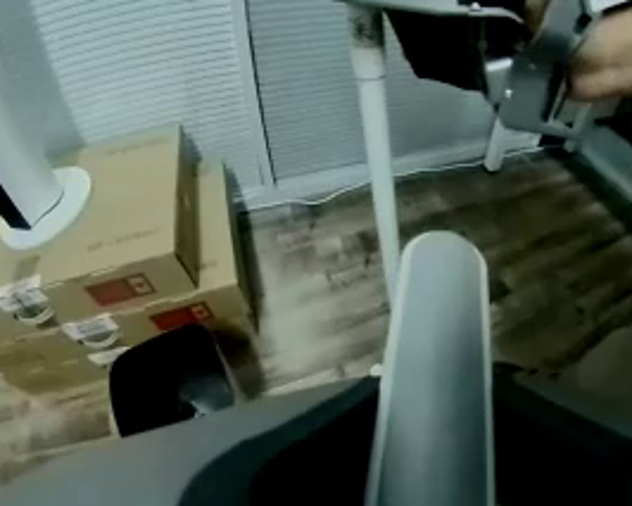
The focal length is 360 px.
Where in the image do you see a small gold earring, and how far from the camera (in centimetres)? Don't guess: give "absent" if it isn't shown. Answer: absent
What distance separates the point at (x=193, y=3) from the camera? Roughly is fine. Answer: around 74cm
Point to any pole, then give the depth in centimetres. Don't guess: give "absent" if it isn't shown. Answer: (x=371, y=127), 23cm
